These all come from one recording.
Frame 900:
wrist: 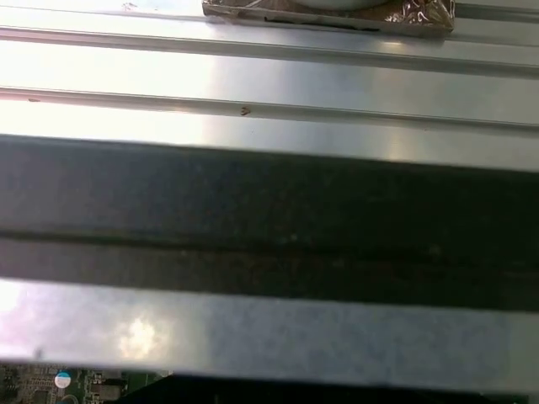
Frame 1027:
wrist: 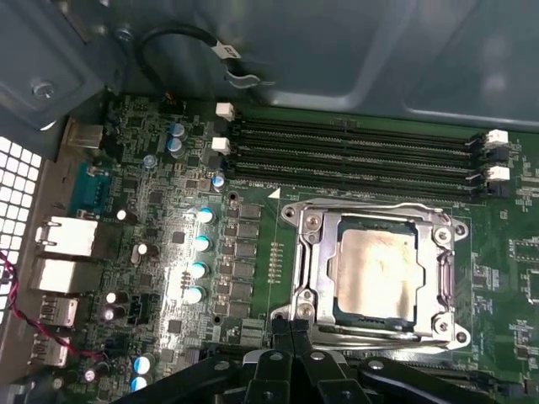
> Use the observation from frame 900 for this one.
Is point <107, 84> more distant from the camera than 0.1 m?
Yes
